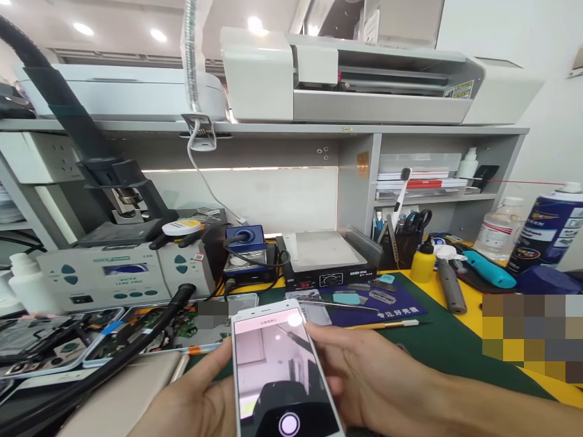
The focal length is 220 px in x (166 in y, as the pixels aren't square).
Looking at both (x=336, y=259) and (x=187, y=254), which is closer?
(x=187, y=254)

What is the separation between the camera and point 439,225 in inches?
23.60

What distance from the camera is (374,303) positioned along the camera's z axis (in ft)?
1.076

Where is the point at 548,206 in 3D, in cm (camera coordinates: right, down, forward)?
(41.7, -2.6, 31.5)

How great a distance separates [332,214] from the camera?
611 millimetres

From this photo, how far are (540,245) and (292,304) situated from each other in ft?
1.447

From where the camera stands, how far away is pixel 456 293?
1.016 ft

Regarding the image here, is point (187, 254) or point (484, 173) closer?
point (187, 254)

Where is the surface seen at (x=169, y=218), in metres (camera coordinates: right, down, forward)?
(-0.197, -0.001, 0.390)

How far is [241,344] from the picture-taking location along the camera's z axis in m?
0.203

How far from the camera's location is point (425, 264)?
1.200 feet

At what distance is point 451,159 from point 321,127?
277mm

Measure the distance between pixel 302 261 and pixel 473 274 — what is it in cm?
31.4

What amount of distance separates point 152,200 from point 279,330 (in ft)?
1.020

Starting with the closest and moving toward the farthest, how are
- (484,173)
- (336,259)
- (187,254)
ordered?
(187,254), (336,259), (484,173)

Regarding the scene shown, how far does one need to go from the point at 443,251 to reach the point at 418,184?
0.189 metres

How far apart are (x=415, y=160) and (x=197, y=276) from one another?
1.497ft

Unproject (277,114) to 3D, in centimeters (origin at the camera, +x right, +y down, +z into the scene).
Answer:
(-1.8, -20.1, 32.6)

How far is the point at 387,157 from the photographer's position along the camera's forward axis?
0.394m

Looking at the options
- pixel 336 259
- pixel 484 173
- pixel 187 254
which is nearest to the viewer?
pixel 187 254

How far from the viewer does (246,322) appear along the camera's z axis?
220 mm

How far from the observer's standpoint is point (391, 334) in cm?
27.2
